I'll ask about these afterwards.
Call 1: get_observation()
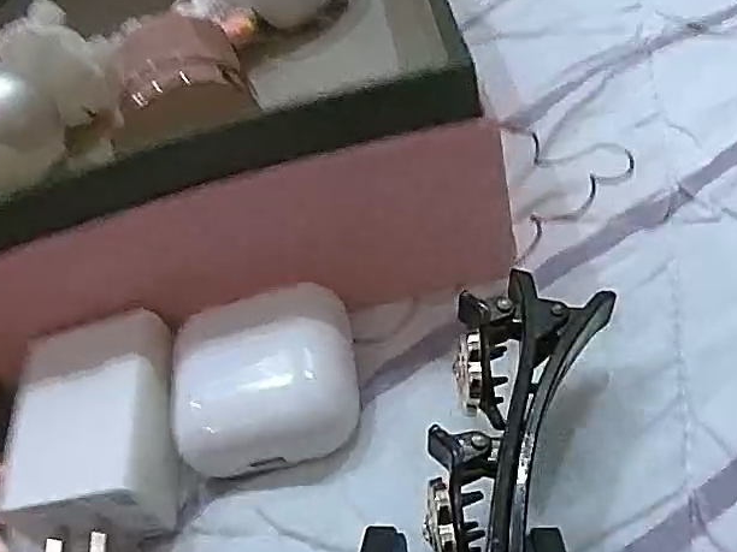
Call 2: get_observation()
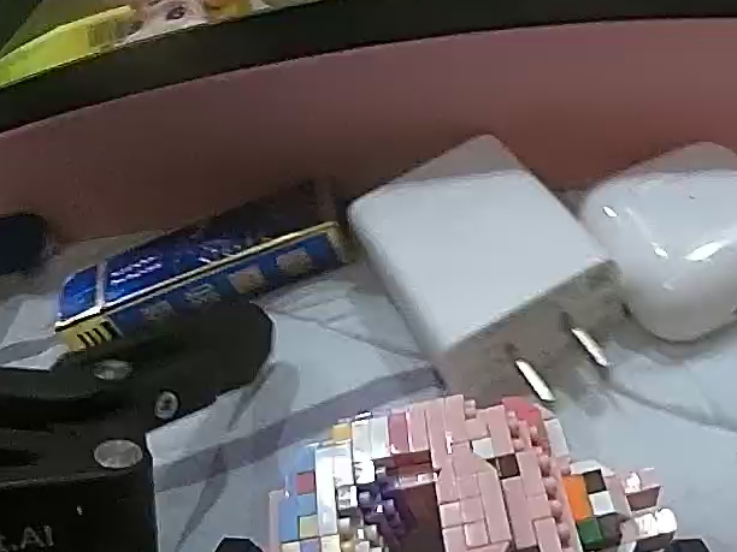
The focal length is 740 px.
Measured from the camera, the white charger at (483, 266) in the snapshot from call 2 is 0.146m away.
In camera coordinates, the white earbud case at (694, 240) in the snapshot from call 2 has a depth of 0.142m.
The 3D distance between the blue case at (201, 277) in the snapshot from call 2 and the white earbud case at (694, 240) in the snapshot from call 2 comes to 0.114m.
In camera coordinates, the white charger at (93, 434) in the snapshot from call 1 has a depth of 0.149m.
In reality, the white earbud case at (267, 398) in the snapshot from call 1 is 0.041m wide.
